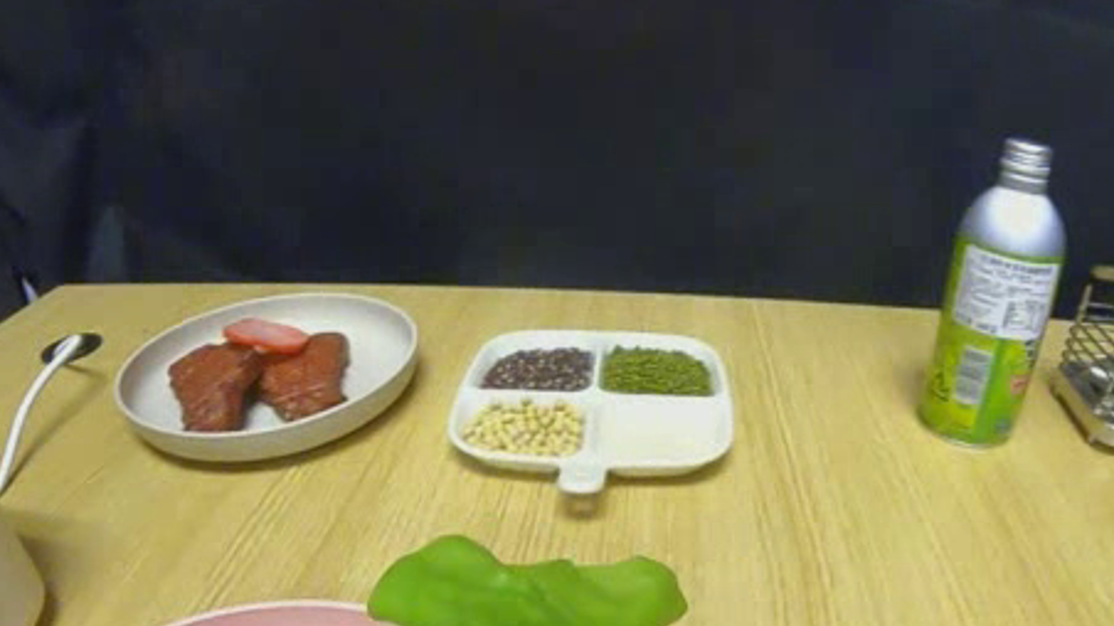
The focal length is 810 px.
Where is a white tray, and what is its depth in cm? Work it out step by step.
Position in the image: (659, 437)
Endpoints: (449, 412), (733, 412)
Apparent span = 733 − 449 = 284 px
Physical span ≈ 17.3 cm
Depth = focal length × physical span ÷ apparent span = 810 × 17.3 ÷ 284 = 49.3 cm
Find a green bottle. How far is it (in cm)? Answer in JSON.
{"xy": [1009, 245], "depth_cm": 40.8}
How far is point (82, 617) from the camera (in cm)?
31.7
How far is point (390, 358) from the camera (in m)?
0.549
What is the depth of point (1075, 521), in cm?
40.3
